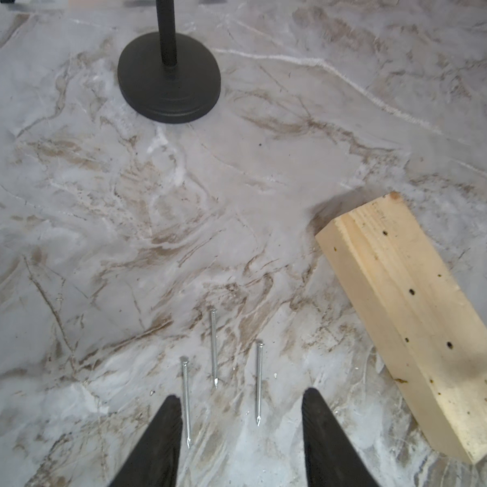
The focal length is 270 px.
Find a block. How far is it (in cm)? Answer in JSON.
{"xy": [416, 320], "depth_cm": 22.4}
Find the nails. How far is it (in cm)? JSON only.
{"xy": [214, 345], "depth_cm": 23.1}
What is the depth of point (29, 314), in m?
0.221
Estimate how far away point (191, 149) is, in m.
0.289
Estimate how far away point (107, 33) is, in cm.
32.2
